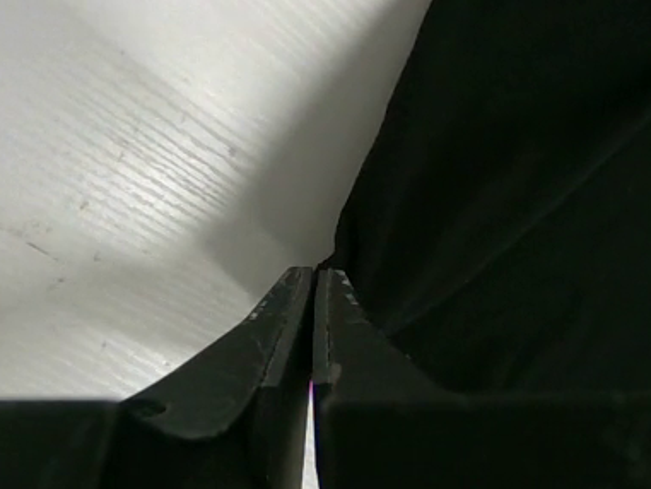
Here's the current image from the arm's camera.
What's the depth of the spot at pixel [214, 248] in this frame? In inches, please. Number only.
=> 7.9
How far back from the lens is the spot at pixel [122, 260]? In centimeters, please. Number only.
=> 18.7
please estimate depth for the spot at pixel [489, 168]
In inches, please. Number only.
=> 10.1
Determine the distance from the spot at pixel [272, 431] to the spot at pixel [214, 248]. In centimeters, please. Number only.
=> 13.0
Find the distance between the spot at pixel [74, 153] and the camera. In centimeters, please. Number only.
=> 17.8
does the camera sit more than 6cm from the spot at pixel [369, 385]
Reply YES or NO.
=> YES.
